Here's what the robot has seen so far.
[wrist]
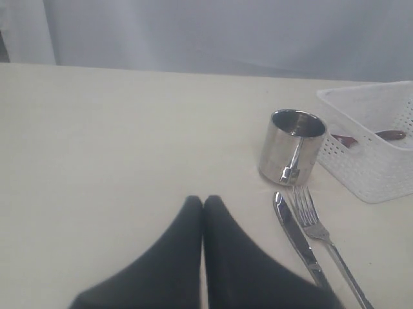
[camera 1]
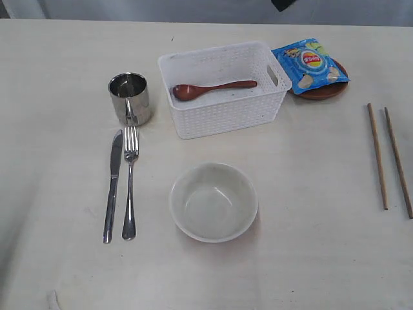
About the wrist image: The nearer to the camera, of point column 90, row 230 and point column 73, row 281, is point column 73, row 281.
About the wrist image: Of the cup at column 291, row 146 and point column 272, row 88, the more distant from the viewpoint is point column 272, row 88.
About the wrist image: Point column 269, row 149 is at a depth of 15.6 inches.
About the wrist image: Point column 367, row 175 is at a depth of 15.2 inches.
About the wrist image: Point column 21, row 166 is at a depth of 15.8 inches.
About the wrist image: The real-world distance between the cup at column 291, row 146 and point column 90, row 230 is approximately 9.4 inches.
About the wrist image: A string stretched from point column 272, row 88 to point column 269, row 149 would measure 12.3 inches.
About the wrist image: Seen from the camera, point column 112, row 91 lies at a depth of 23.1 inches.
